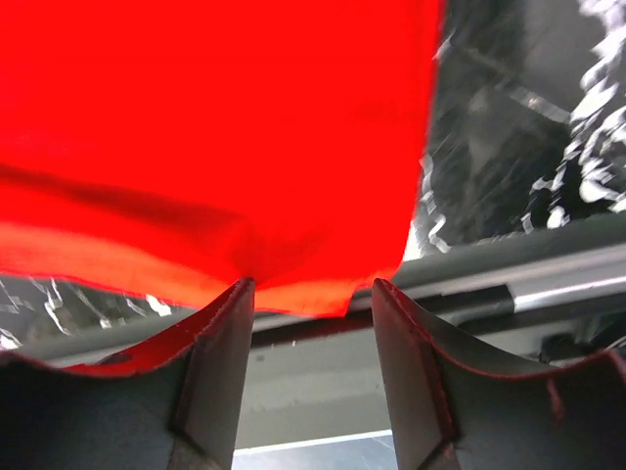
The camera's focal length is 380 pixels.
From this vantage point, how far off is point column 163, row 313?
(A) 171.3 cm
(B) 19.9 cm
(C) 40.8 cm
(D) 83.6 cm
B
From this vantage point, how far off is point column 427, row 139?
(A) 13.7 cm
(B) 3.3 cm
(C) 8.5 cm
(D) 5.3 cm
A
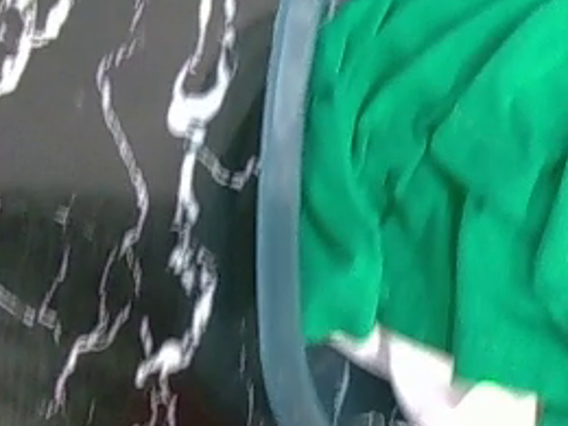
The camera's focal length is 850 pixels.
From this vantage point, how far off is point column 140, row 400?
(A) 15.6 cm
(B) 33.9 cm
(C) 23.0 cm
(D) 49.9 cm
B
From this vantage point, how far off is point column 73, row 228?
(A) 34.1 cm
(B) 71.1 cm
A
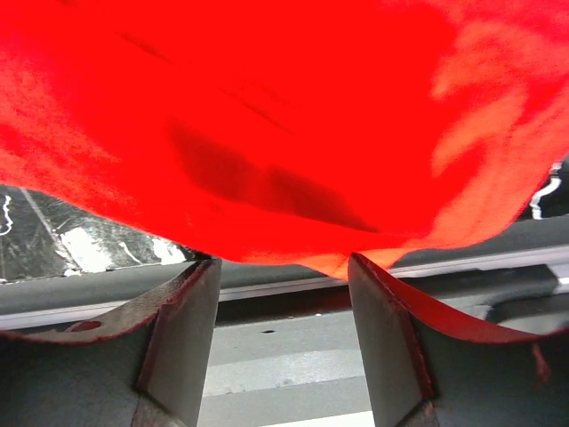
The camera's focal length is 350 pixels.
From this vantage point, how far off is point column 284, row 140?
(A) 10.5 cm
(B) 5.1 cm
A
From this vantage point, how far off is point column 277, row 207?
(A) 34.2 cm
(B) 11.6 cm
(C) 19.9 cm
B
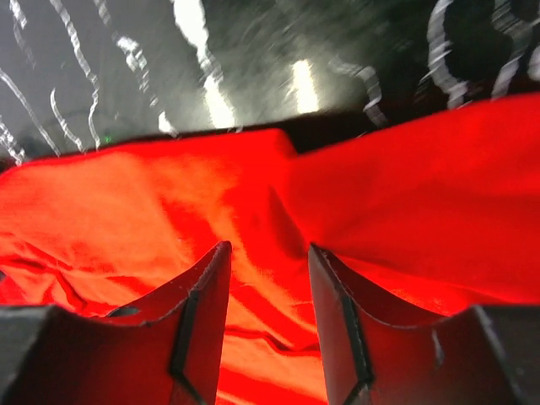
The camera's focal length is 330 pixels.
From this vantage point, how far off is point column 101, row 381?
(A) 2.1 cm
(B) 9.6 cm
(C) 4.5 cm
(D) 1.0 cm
C
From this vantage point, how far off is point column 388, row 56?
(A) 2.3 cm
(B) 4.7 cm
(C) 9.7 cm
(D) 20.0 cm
C
